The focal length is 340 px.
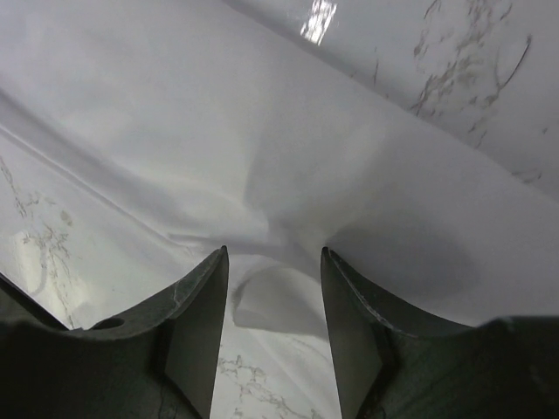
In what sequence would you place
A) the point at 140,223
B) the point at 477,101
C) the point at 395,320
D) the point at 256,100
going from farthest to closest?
1. the point at 140,223
2. the point at 256,100
3. the point at 477,101
4. the point at 395,320

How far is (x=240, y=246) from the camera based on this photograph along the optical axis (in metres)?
0.188

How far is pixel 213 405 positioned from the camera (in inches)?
11.40

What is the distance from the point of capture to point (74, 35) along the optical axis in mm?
174

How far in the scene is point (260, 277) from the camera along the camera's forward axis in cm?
19.3

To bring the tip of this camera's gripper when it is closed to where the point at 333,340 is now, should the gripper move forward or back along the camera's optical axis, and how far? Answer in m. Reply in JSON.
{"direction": "back", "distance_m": 0.028}

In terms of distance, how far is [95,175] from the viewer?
21.8 cm

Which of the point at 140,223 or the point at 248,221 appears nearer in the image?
the point at 248,221

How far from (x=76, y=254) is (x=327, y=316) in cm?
23.6

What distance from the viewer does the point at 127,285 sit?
26.3 centimetres

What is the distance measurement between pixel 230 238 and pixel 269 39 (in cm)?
10.2

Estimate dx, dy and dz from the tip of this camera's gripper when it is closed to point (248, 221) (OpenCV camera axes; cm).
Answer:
(-1.3, -1.5, 3.0)

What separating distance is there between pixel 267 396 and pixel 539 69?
24.4 centimetres

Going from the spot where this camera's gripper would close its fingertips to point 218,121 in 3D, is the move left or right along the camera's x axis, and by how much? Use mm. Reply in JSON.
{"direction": "left", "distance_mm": 26}

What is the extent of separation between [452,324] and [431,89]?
7.9 centimetres

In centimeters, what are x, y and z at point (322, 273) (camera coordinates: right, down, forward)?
(1.9, 2.7, 14.7)

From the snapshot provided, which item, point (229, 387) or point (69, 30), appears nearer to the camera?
point (69, 30)

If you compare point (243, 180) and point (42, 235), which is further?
point (42, 235)

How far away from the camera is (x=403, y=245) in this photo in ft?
0.480

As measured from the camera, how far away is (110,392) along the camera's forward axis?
2.08 inches

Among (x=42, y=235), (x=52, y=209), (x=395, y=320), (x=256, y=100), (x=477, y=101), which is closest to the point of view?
(x=395, y=320)

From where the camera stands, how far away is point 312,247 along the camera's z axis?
16.8cm

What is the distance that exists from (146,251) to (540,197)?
0.708 ft

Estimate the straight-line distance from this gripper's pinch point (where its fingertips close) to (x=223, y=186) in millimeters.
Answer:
50

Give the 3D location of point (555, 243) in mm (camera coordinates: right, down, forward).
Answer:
(97, 12, 119)

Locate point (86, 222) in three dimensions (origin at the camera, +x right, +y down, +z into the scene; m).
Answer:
(-0.141, 0.009, 0.249)

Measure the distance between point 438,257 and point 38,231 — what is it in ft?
1.020
